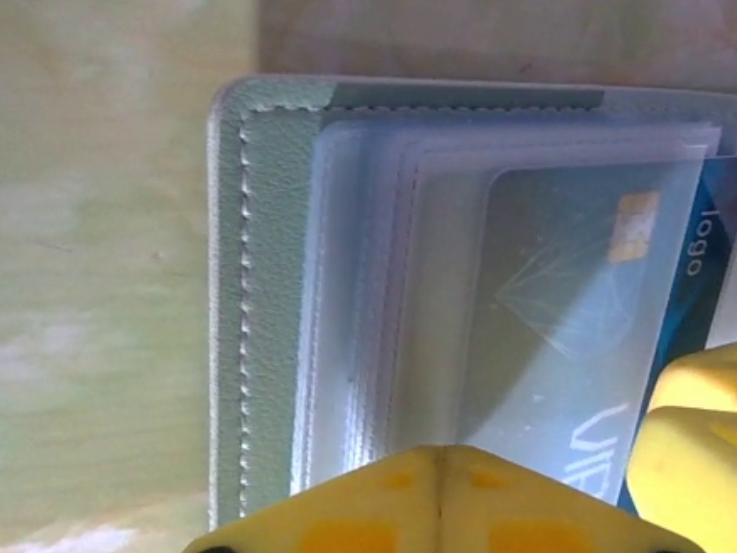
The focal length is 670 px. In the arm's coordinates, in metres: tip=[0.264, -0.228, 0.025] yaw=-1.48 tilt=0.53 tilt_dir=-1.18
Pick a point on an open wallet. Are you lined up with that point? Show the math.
Open wallet: pixel (256, 301)
Going straight down, the gripper lands at: (440, 440)
Offset right in the image ≈ -0.022 m
Offset up in the image ≈ 0.024 m
Image right, in the arm's axes = (cos(yaw), sin(yaw)) = (cos(-1.48), sin(-1.48)) = (0.091, -0.996)
Image up, in the arm's axes = (-sin(yaw), cos(yaw)) = (0.996, 0.091)
Move = offset right * image right + offset up * image up = -0.022 * (0.091, -0.996) + 0.024 * (0.996, 0.091) = (0.022, 0.024) m
New position = tip + move = (0.264, -0.228) + (0.022, 0.024) = (0.286, -0.204) m
Length of the move = sqrt(0.022^2 + 0.024^2) = 0.033 m
Lined up (within 0.02 m)? 0.033 >= 0.02, so no
